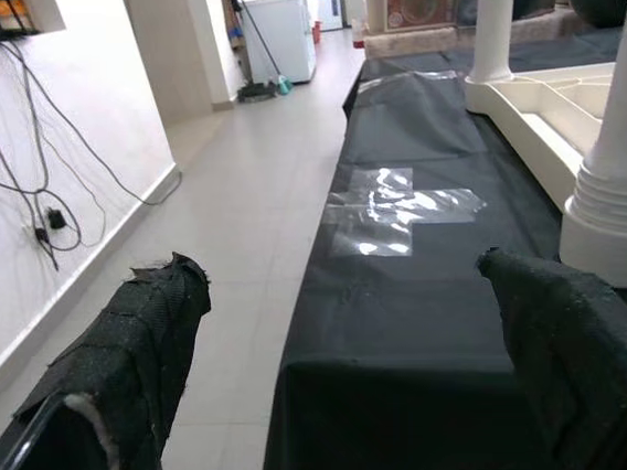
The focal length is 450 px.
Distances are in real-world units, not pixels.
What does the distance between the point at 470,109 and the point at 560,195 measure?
251 mm

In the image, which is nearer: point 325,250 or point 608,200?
point 608,200

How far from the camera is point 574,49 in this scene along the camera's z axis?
0.803 metres

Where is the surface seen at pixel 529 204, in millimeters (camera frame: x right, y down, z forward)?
(170, -24, 355)

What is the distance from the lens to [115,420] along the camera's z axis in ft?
0.210

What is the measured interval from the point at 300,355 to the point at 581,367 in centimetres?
19.3

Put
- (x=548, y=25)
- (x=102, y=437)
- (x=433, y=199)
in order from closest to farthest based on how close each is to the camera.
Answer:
(x=102, y=437) → (x=433, y=199) → (x=548, y=25)

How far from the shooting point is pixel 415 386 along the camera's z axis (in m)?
0.227

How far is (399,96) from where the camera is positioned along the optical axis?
2.220 ft

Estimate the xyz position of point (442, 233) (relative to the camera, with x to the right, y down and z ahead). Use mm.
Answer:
(96, -1, 338)

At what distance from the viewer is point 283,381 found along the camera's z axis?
240 mm

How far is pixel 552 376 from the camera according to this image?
0.251 ft

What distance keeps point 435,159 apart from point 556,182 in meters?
0.137

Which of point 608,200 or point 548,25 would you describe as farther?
point 548,25

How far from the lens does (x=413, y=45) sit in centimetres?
121.7

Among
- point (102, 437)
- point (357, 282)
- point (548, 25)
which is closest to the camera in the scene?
point (102, 437)

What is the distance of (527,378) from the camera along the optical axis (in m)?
0.084

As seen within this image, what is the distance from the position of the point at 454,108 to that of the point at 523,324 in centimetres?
55.5

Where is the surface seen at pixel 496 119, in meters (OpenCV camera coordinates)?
(0.199, -0.126, 0.492)

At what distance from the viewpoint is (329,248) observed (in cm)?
34.2

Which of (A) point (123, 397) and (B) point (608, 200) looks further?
(B) point (608, 200)

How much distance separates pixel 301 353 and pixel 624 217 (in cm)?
18.3

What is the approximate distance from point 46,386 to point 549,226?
336mm
